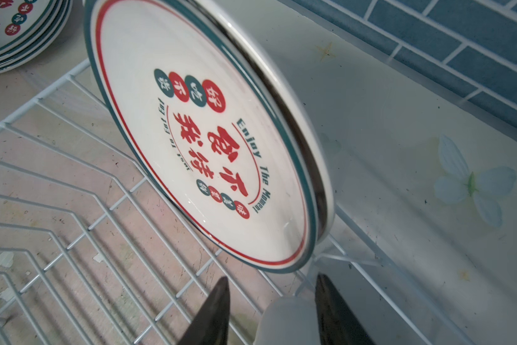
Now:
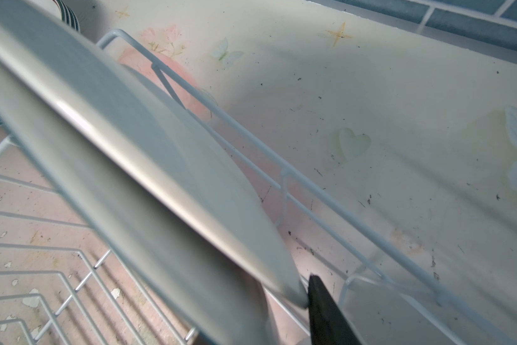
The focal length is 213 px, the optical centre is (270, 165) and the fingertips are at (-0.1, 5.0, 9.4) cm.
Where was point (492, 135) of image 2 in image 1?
[428, 155]
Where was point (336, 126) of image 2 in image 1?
[315, 129]
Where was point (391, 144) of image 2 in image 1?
[356, 151]
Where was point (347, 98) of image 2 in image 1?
[327, 107]
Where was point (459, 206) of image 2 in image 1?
[399, 205]
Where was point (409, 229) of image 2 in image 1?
[361, 219]
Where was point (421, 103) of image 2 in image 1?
[382, 121]
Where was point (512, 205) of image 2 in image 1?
[434, 208]
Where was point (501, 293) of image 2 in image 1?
[418, 271]
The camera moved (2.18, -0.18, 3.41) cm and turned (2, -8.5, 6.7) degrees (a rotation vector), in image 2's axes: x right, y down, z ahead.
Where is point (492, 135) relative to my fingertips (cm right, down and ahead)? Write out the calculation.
Match in image 1: (428, 155)
Lens distortion: small, but non-square pixels can throw off triangulation
Depth by eye ≈ 21.2 cm
Right of the camera = (x - centre x) * depth / focal length = (492 - 270) * 21.2 / 213 = 22.1 cm
Down from the camera = (y - centre y) * depth / focal length = (135 - 165) * 21.2 / 213 = -3.0 cm
From the fingertips = (right, down, depth) - fingertips = (22.1, -3.0, 21.2) - (-0.1, 5.0, 9.4) = (22.2, -8.0, 11.8) cm
Would the fingertips close on that exact spot? no
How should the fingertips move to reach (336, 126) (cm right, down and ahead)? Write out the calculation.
Match in image 1: (315, 129)
Lens distortion: small
Without the rotation = (315, 129) rotated by (-2, 8.5, -6.7) degrees = (345, 128)
Parallax in x = 345 - 336 = 9 px, too small to triangulate
Depth by eye ≈ 23.8 cm
Right of the camera ≈ 7.3 cm
Down from the camera ≈ -4.1 cm
From the fingertips = (right, down, depth) - fingertips = (7.3, -4.1, 23.8) - (-0.1, 5.0, 9.4) = (7.4, -9.1, 14.4) cm
Would the fingertips close on that exact spot? no
